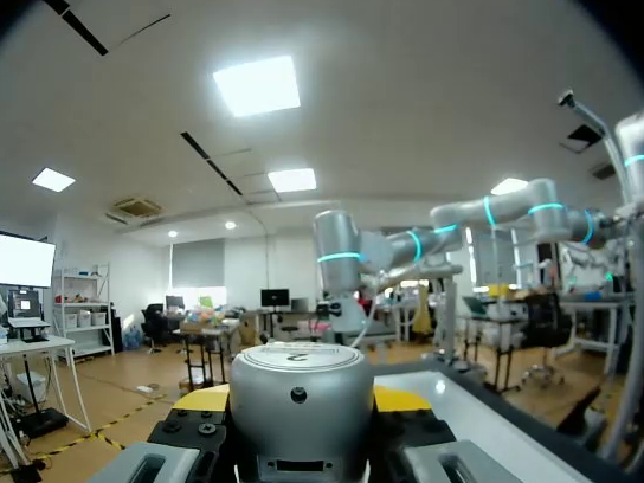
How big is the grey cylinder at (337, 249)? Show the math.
Actual size: about 19.0 cm
Edge pixels: (333, 211), (343, 292)
Apparent size = sqrt((343 - 333)^2 + (292 - 211)^2) = 82 px
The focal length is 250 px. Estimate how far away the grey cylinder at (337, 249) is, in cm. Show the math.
Distance = focal length * actual size / apparent size = 250 * 19.0 / 82 = 57.9 cm
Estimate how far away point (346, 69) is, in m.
1.385
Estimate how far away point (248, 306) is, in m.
4.971
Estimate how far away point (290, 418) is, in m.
0.068
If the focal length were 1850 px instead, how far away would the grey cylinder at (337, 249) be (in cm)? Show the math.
Distance = focal length * actual size / apparent size = 1850 * 19.0 / 82 = 428.7 cm
